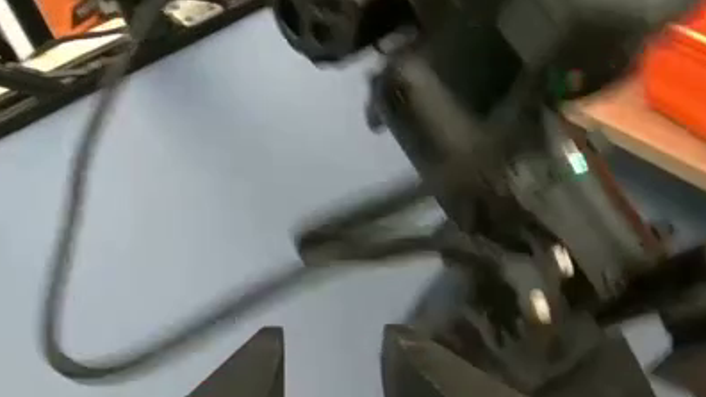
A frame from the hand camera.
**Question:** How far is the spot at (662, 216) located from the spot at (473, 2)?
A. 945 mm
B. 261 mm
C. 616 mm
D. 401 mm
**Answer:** B

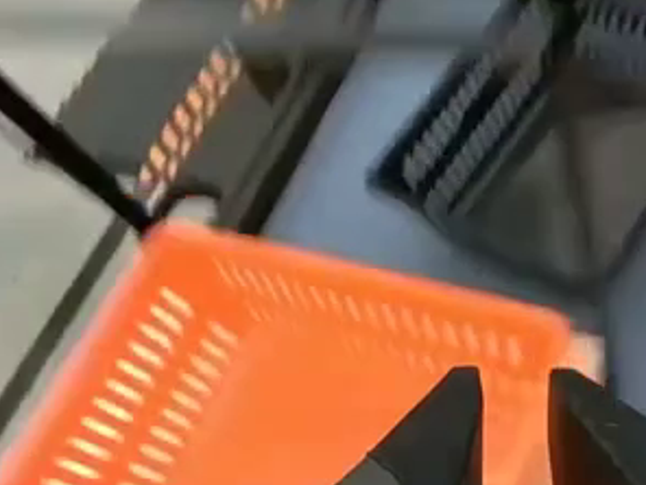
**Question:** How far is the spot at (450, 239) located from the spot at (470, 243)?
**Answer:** 12 mm.

